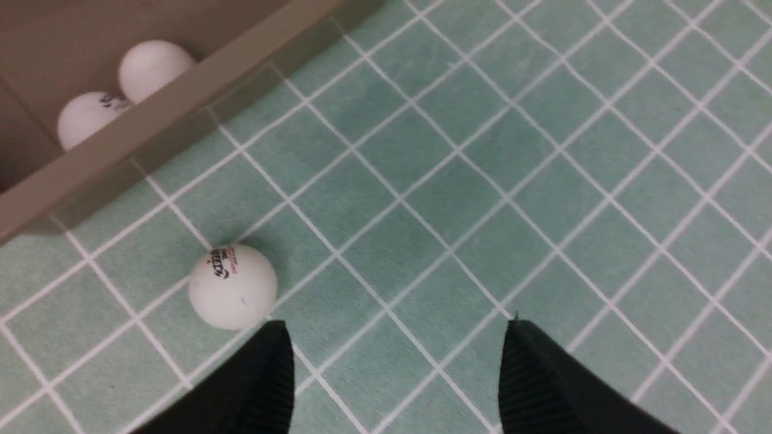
Prompt: With col = 1 - int(2 * x / width), which index would the table tennis ball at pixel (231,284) get, column 1 or column 0? Format: JSON
Response: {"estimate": "column 1"}

Prompt: Would you need to subtract from the table tennis ball's x-coordinate to reach the centre's x? Format: JSON
Response: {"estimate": "no"}

Prompt: Would turning the camera right swing it away from or toward the box at pixel (68,38)? Format: JSON
Response: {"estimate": "away from"}

